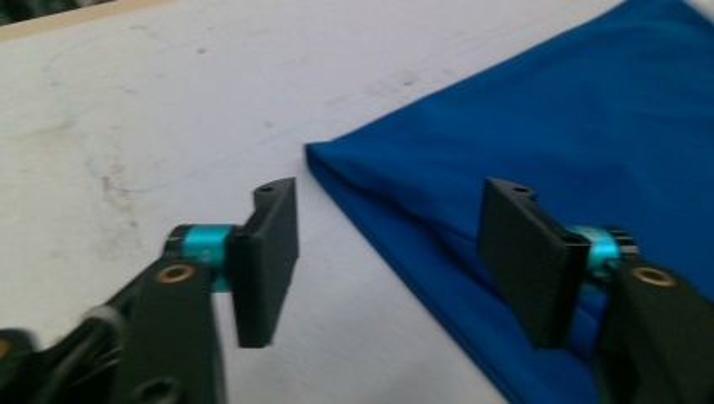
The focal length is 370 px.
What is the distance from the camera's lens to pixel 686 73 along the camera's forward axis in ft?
0.824

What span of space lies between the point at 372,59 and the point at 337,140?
0.299 ft

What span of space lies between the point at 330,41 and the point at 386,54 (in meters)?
0.045

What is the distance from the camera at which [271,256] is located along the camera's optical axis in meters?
0.082

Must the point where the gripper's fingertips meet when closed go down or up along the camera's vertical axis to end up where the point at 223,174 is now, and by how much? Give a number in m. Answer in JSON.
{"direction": "up", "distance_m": 0.022}

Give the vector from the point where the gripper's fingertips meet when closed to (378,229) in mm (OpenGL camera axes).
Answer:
(0, -5, -51)

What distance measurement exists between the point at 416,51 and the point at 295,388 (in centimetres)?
23.4

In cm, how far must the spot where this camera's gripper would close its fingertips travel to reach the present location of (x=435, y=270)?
4.9

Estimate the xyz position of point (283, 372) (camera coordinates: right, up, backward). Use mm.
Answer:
(-26, -60, -128)

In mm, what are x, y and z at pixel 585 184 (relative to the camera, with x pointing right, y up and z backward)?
(115, 9, -184)

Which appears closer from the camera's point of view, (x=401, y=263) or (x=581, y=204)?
(x=401, y=263)

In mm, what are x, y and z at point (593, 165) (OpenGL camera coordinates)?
(125, 19, -192)

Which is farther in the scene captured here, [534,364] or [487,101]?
[487,101]

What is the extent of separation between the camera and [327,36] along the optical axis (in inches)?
10.98

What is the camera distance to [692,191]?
184mm

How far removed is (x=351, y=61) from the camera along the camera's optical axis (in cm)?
25.7

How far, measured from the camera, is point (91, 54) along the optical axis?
256 millimetres

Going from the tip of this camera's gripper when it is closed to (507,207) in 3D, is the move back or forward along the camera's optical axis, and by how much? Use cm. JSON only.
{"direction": "back", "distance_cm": 2.0}

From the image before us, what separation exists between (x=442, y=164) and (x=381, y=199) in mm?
38

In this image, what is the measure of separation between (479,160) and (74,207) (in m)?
0.199

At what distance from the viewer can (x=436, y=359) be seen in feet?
0.433

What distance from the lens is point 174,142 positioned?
0.660ft

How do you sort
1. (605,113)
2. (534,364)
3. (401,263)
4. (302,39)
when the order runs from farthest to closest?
1. (302,39)
2. (605,113)
3. (401,263)
4. (534,364)

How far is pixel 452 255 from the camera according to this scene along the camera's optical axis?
0.156 m

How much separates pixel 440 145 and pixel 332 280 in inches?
3.72

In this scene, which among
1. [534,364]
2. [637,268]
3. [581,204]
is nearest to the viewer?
[637,268]

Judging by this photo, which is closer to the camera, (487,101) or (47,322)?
(47,322)
